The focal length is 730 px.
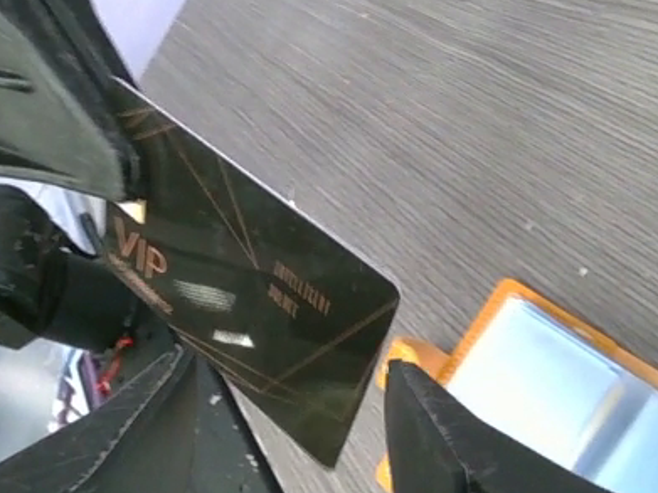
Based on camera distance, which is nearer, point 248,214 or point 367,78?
point 248,214

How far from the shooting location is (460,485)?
0.266ft

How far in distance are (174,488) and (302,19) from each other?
1.403 feet

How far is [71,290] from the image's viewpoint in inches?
18.65

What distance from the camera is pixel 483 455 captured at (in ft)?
0.296

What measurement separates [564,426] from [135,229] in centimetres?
16.3

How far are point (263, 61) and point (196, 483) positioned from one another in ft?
0.959

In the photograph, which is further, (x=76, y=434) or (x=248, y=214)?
(x=248, y=214)

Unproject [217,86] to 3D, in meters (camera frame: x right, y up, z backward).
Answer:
(-0.086, 0.122, -0.562)

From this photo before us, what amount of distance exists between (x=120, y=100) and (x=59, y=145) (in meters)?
0.021

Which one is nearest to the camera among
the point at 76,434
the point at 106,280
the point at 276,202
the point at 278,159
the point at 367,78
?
the point at 76,434

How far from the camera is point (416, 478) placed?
10.7 cm

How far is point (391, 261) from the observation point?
36.0cm

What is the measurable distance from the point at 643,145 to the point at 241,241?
0.646 ft

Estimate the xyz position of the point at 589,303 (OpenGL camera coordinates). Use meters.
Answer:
(0.098, -0.022, -0.277)

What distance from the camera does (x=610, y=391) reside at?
24.5 cm

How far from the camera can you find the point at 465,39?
379 mm

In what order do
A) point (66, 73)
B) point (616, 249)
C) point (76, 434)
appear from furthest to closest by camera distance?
point (616, 249), point (66, 73), point (76, 434)

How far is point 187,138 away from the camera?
151mm

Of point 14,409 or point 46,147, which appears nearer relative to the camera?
point 46,147

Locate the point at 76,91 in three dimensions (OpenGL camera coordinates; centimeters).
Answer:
(-5.6, 3.4, -16.2)

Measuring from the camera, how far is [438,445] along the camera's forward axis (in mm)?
94

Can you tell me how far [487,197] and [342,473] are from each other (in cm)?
14.3
